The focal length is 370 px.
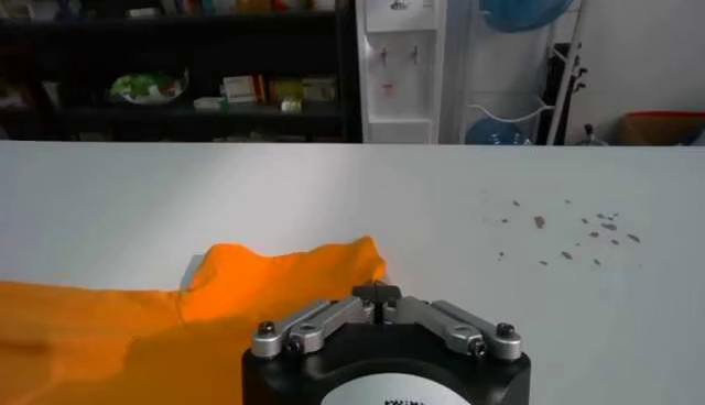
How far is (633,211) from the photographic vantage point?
32.8 cm

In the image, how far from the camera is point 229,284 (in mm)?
273

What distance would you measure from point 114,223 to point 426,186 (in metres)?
0.319

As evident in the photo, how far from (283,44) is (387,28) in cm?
61.6

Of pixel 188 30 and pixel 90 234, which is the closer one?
pixel 90 234

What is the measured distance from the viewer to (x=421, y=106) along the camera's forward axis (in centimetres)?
136.8

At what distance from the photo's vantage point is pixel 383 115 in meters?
1.399

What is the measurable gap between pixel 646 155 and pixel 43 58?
234.6 cm

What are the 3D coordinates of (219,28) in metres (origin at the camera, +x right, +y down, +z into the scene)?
(-0.612, -0.799, 1.623)

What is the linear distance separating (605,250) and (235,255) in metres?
0.298

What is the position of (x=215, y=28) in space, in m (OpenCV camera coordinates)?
(-0.634, -0.801, 1.626)

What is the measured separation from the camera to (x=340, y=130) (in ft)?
5.354

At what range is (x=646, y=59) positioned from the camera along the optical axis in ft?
4.861

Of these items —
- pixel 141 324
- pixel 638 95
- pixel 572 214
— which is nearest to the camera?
pixel 141 324

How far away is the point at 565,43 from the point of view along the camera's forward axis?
4.661 ft

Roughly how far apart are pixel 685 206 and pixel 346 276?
1.040 feet

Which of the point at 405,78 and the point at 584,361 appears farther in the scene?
the point at 405,78

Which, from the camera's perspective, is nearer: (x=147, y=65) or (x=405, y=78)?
(x=405, y=78)

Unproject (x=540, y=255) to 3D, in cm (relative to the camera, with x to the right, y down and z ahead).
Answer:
(14.7, 3.9, 29.1)

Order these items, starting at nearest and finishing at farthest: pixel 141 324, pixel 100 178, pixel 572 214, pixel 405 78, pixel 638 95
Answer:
pixel 141 324
pixel 572 214
pixel 100 178
pixel 405 78
pixel 638 95

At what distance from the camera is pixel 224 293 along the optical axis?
269 millimetres

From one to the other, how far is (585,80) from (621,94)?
173mm

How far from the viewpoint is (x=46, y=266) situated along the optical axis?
1.035 feet
